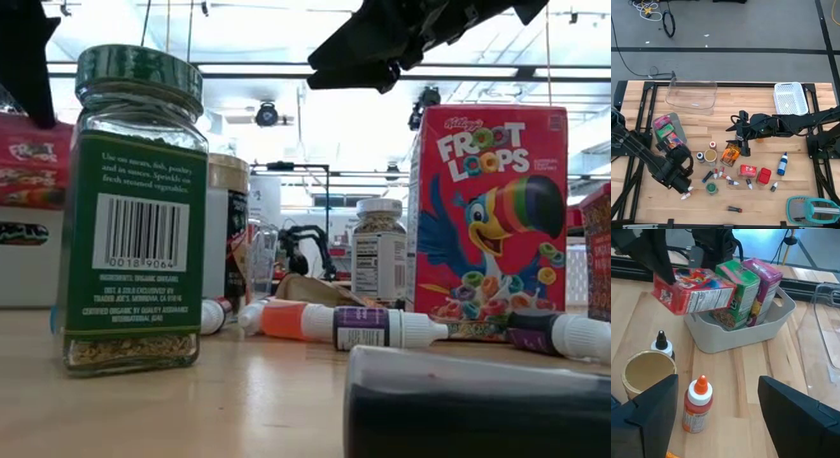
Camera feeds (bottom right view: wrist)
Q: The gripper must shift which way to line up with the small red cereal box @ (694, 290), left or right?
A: left
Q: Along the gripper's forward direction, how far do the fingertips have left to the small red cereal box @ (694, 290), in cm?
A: 20.1
